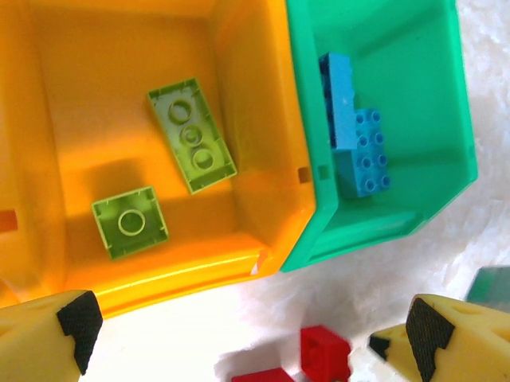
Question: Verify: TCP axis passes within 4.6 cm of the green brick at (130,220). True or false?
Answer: False

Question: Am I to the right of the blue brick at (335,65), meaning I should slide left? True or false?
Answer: False

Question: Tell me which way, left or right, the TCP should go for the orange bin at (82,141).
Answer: Left.

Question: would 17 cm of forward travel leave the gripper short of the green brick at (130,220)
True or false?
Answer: False

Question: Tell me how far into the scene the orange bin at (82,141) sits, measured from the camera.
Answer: It's 17.3 cm away.

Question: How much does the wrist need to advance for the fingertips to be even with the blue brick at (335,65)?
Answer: 15.4 cm.

